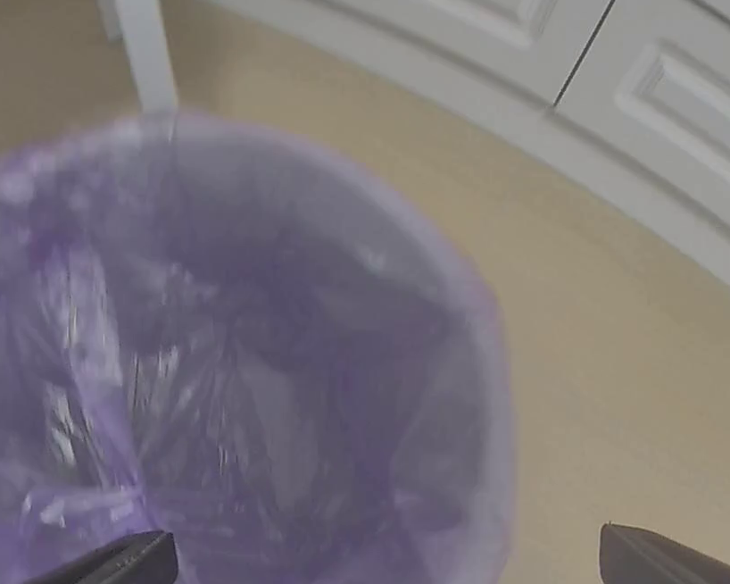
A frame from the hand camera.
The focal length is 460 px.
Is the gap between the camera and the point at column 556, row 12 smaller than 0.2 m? No
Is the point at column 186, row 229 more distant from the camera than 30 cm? No
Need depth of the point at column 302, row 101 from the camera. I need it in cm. I'd estimate 53.9 cm.
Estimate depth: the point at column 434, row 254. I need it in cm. It's 16.5 cm away.
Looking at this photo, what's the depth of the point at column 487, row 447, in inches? 5.2 in or so.
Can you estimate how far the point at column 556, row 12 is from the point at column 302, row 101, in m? Somewhere around 0.302 m.
